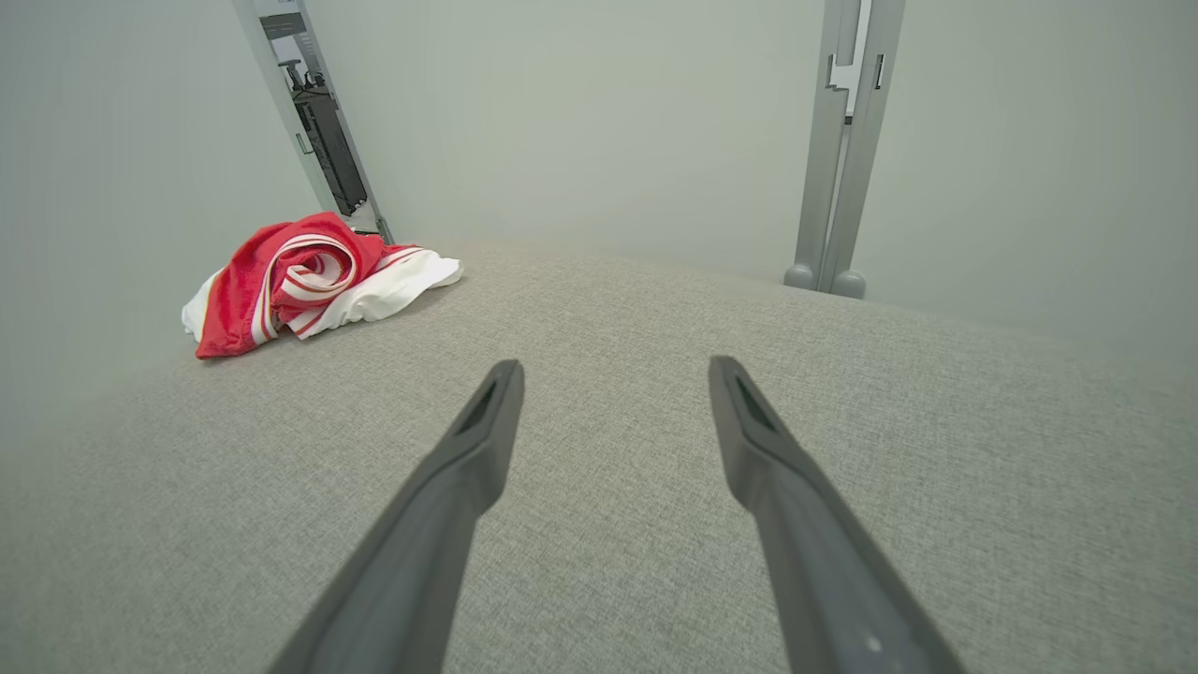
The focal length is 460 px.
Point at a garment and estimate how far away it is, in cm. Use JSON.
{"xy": [299, 280], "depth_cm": 34.4}
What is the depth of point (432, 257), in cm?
42.7
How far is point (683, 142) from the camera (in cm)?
65.8
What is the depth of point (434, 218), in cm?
105.0
